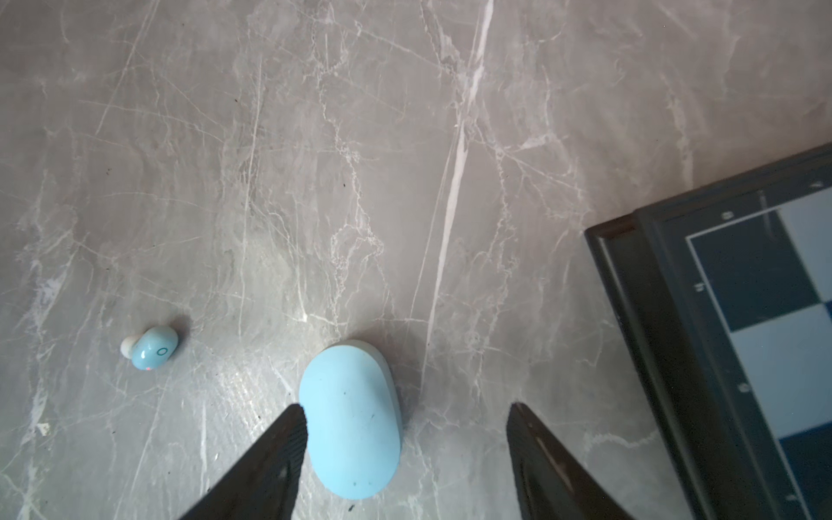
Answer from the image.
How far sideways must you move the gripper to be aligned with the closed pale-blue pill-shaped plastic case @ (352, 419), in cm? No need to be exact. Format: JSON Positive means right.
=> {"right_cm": -2}
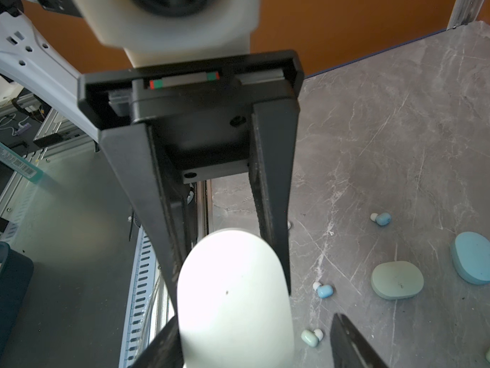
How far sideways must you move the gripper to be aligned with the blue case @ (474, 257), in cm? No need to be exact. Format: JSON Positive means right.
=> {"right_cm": 27}
